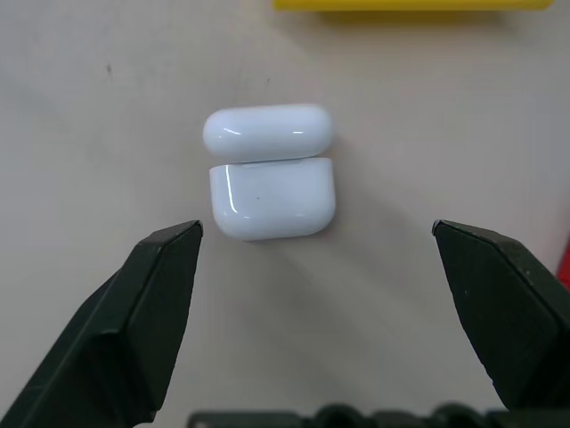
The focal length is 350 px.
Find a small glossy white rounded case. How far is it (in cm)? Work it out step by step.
Location: (280, 196)
Endpoints: (266, 107), (275, 237)
Size in pixels = sqrt((275 - 266)**2 + (237 - 107)**2) = 130 px
Real size ~ 4.7 cm
Depth = focal length * real size / size in pixels = 350 * 4.7 / 130 = 12.7 cm
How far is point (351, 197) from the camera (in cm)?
14.3
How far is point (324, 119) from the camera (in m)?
0.127
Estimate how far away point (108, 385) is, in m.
0.061
